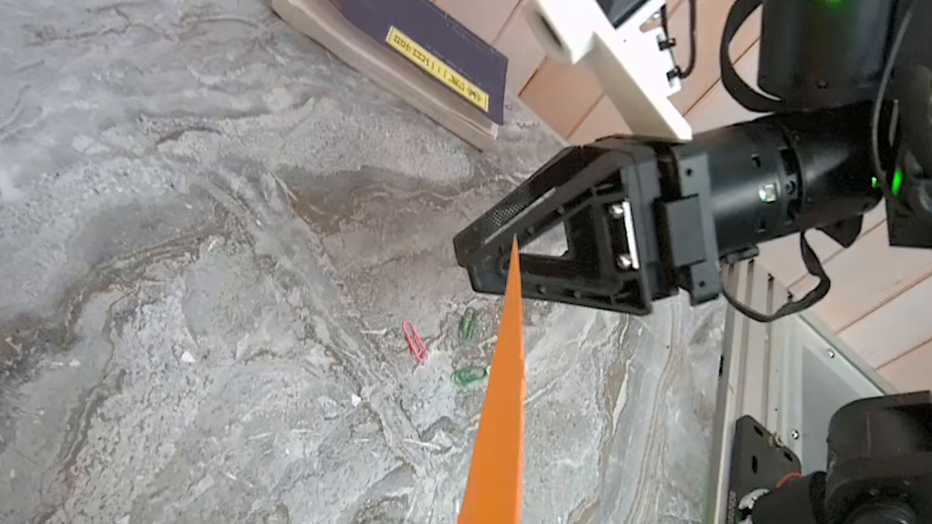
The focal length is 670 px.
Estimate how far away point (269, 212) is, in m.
0.383
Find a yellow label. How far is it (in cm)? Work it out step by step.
Position in the image: (400, 43)
Endpoints: (387, 33), (489, 105)
Apparent size = √((489 − 387)² + (105 − 33)²) = 125 px
Physical size ≈ 9.0 cm
Depth = focal length × physical size / apparent size = 670 × 9.0 / 125 = 48.2 cm
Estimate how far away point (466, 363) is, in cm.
41.3
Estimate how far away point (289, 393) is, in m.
0.337
